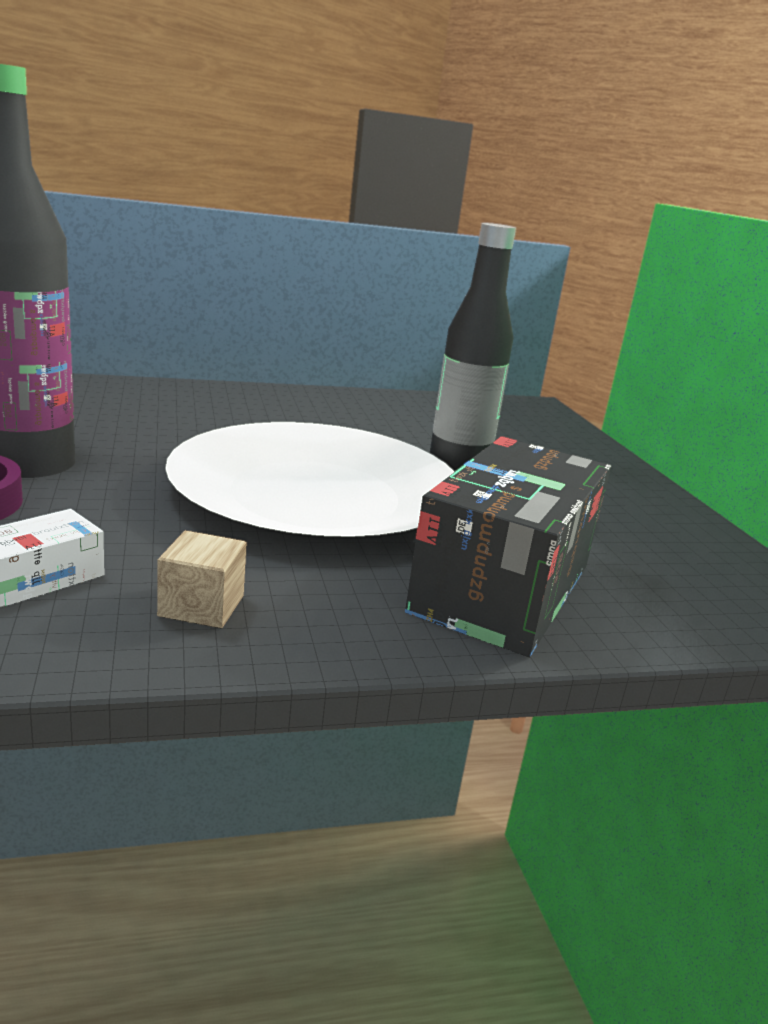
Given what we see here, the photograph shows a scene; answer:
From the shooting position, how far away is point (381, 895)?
132.0 centimetres

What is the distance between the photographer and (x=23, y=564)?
48.7 cm

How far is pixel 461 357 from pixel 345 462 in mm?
146

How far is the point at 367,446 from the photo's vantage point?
780 millimetres

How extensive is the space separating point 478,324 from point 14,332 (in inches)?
14.81

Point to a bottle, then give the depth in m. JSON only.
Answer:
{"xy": [476, 356], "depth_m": 0.713}

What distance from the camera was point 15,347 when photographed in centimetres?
61.6

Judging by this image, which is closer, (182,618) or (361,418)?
(182,618)

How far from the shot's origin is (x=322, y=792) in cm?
139.9

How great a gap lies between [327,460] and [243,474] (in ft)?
0.292

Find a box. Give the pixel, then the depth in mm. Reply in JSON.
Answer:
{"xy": [505, 542], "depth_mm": 487}

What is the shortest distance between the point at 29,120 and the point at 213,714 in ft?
9.145

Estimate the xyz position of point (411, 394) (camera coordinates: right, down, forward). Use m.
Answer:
(0.035, -0.150, 1.030)

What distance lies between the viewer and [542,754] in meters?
1.327

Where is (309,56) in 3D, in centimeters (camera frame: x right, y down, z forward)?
(-31.5, -192.4, 340.5)

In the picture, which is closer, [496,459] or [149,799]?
[496,459]

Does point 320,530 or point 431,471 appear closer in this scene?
point 320,530

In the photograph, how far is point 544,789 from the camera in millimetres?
1319

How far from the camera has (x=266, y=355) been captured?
1.054m
